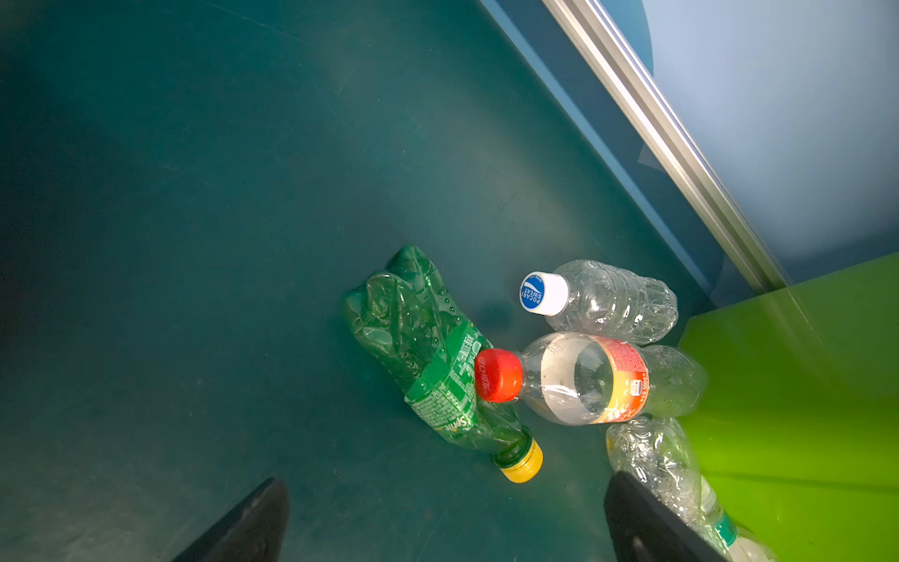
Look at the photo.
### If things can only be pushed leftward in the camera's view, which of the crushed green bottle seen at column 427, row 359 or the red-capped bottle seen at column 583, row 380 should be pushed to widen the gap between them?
the crushed green bottle

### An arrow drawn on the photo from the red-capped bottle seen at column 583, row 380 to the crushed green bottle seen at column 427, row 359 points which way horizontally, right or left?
left

